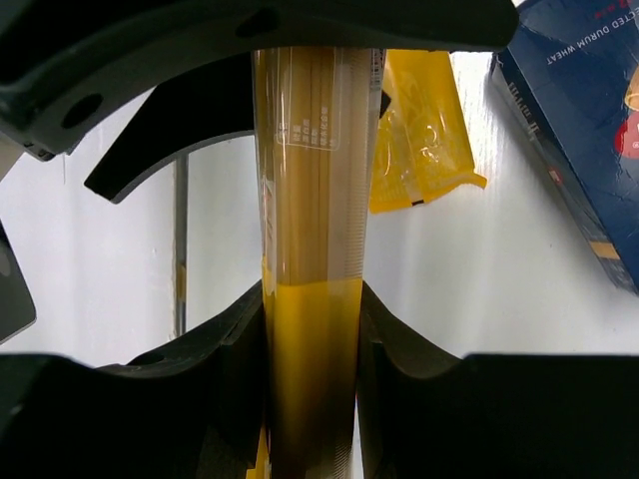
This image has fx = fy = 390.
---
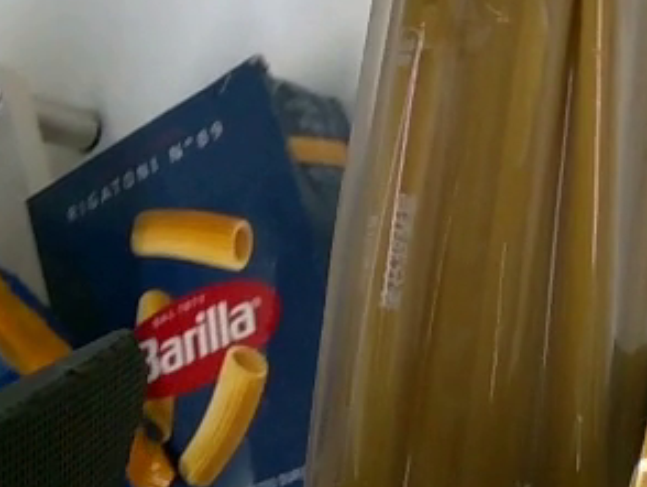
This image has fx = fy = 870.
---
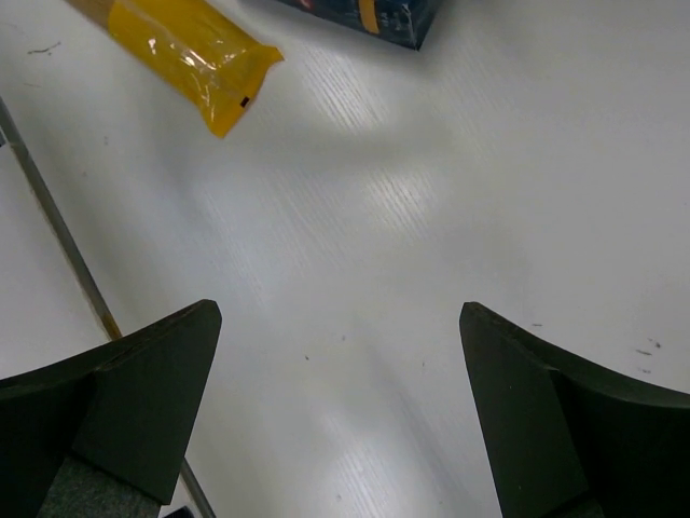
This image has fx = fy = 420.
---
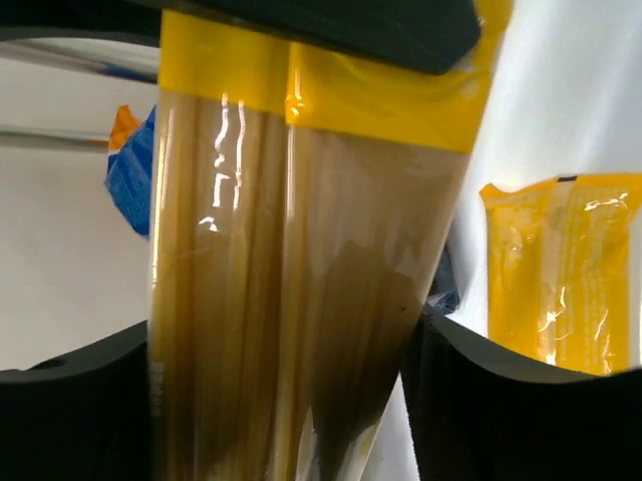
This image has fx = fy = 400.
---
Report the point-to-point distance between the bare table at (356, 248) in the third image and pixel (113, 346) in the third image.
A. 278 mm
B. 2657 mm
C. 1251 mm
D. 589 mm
A.
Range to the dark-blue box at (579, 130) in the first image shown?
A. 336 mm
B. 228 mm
B.
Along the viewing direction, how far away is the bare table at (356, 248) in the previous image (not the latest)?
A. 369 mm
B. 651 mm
A.
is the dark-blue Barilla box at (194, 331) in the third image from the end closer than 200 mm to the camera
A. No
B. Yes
A.
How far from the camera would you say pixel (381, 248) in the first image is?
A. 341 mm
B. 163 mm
A.
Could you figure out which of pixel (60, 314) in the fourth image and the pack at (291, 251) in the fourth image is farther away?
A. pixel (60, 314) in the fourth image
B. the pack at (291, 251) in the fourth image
A.
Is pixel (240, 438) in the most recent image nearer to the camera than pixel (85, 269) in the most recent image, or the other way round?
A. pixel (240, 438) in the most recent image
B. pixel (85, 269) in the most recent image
A.
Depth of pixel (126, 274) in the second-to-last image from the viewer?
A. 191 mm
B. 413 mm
B.
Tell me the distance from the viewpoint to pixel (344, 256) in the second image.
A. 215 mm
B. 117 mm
B.
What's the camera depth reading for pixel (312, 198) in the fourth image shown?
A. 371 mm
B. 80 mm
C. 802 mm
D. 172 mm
B.
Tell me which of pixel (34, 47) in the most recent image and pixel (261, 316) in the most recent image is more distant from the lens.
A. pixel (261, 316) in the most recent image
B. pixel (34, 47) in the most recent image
B.
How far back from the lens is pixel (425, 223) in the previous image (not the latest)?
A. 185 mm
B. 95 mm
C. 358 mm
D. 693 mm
C.
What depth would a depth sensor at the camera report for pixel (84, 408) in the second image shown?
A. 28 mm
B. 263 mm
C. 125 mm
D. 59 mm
C.
